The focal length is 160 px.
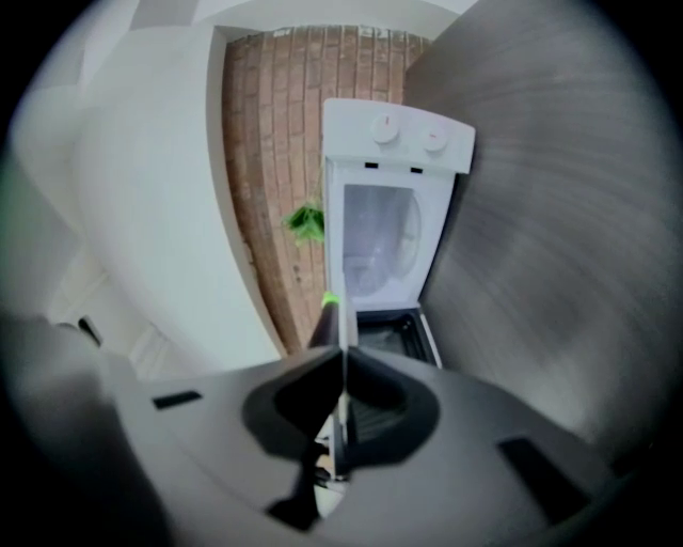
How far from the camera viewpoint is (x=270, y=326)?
96.4 centimetres

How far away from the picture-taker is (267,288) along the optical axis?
2.876ft

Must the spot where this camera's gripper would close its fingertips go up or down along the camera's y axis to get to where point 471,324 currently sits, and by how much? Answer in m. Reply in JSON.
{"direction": "down", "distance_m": 0.041}

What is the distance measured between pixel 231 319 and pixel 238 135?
3.125 feet

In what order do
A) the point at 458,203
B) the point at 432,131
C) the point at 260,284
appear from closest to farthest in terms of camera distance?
the point at 432,131, the point at 458,203, the point at 260,284

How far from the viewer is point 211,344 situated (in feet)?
3.422

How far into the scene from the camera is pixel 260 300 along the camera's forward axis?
85.0 cm

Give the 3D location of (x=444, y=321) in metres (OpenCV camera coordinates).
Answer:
(0.218, 0.108, 0.310)

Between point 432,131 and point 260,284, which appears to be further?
point 260,284

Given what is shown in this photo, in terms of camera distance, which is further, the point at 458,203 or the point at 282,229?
the point at 282,229

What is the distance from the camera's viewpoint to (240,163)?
0.507 m

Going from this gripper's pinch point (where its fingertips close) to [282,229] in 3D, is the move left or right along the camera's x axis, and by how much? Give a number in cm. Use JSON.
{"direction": "left", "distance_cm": 27.1}

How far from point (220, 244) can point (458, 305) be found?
80.2cm

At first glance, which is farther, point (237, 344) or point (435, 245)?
point (237, 344)

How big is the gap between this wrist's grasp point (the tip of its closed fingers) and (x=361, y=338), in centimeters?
28.4

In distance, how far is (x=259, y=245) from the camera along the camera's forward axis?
717 millimetres

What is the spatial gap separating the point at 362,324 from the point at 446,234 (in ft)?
0.926

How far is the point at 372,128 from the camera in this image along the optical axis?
171 millimetres

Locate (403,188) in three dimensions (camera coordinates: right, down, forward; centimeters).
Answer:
(16.1, -22.4, 39.3)

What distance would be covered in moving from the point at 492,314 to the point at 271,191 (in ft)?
2.502

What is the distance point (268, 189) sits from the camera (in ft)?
1.895

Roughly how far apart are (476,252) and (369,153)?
0.760 ft

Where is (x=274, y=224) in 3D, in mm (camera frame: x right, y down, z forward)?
(-309, -206, 667)

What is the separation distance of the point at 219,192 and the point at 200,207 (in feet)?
0.333

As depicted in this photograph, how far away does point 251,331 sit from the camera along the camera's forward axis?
903 millimetres

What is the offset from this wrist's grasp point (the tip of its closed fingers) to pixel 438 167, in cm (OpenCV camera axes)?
(15.2, -21.4, 9.7)

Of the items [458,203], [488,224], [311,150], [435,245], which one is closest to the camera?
[488,224]
